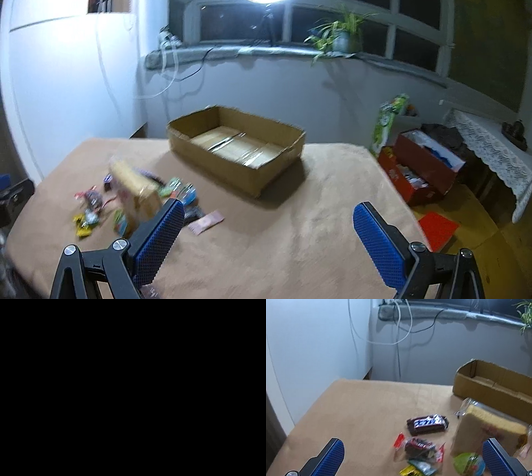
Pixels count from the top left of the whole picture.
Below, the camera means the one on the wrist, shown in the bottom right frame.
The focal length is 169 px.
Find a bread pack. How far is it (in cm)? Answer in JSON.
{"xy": [491, 428], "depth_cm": 22.0}
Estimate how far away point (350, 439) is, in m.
0.285
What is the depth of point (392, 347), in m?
0.832
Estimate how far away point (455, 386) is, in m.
0.420
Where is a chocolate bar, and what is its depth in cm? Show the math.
Location: (428, 424)
Edges: (407, 427), (448, 421)
Size in the image = √((448 - 407)² + (427 - 421)²) = 41 px
Physical size ≈ 8.2 cm
Depth = focal length × physical size / size in the image = 169 × 8.2 / 41 = 33.8 cm
